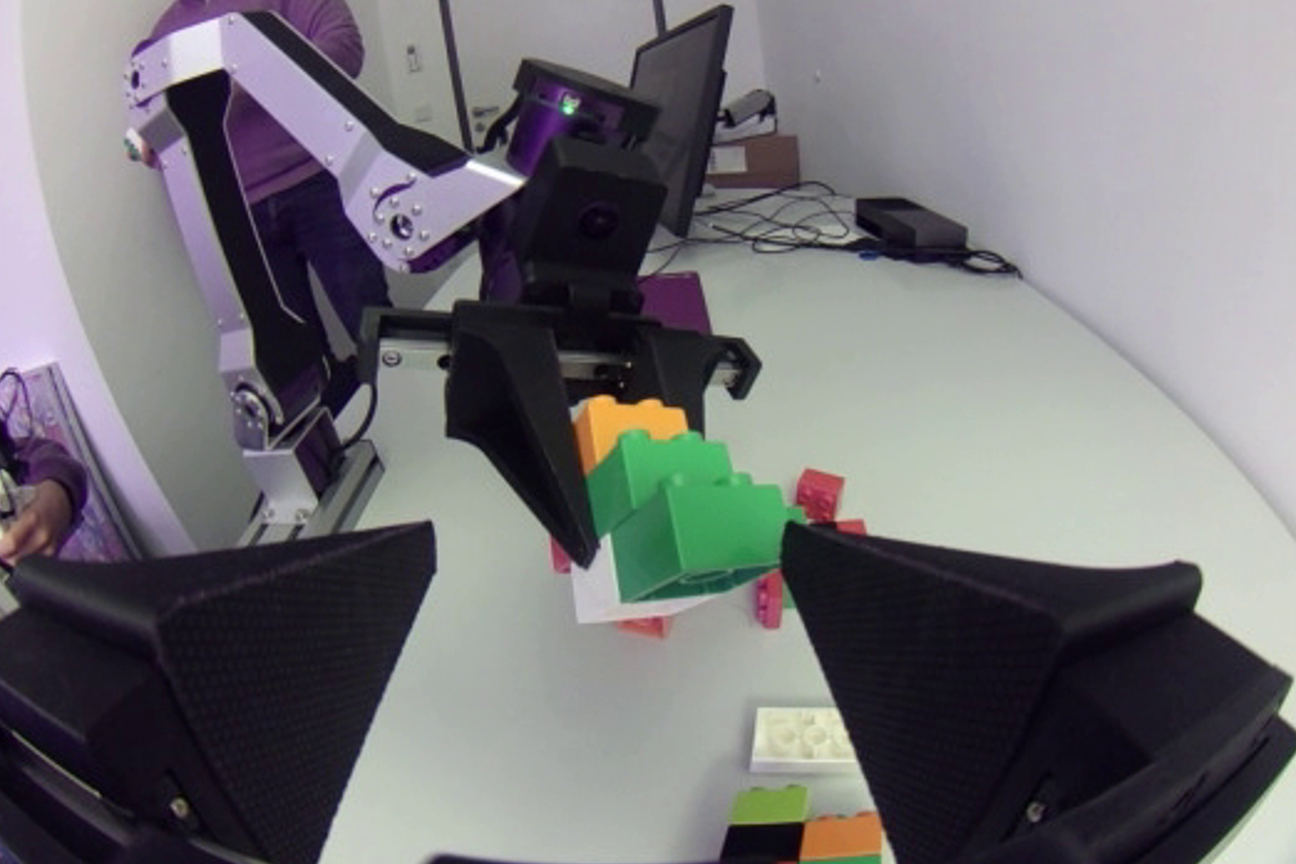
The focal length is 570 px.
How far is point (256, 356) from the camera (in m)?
0.338
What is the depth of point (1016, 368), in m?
0.523
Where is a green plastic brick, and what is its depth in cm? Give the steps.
Position in the image: (691, 458)
Edge pixels: (590, 495), (706, 439)
Span in the image = √((706 - 590)² + (495 - 439)²) = 129 px
True span ≈ 3.4 cm
Depth = focal length · true span / span in the image = 570 · 3.4 / 129 = 15.0 cm
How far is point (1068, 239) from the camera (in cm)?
60.5
